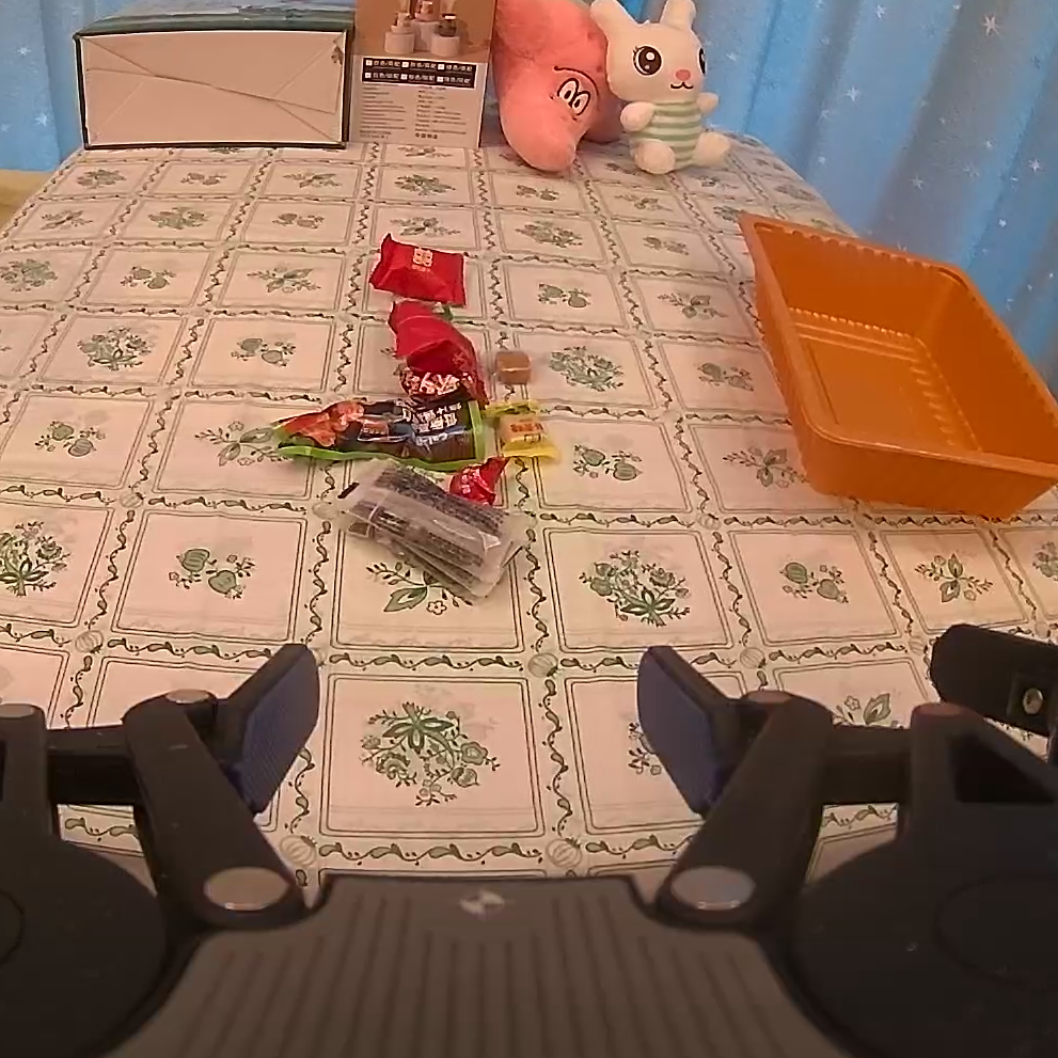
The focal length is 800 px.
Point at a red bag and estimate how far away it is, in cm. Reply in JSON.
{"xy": [408, 271], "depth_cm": 52.8}
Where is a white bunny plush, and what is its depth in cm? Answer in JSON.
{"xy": [651, 64], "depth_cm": 69.2}
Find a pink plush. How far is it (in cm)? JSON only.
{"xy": [551, 49], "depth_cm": 71.4}
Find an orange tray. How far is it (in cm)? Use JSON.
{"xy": [913, 396], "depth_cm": 53.6}
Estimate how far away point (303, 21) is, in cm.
64.9
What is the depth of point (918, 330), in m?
0.591
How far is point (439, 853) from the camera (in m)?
0.275
